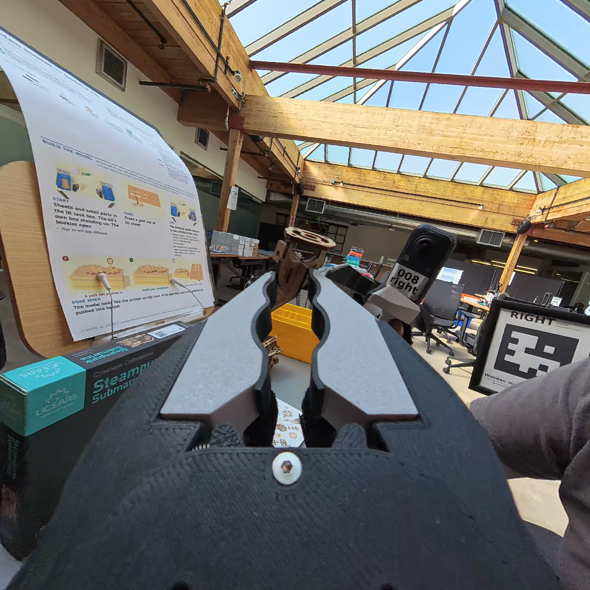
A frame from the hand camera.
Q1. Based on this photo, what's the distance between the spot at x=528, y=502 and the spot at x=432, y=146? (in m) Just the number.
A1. 4.37

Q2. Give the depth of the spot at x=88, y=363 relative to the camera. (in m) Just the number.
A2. 0.23

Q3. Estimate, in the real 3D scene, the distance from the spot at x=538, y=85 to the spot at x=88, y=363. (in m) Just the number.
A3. 5.60

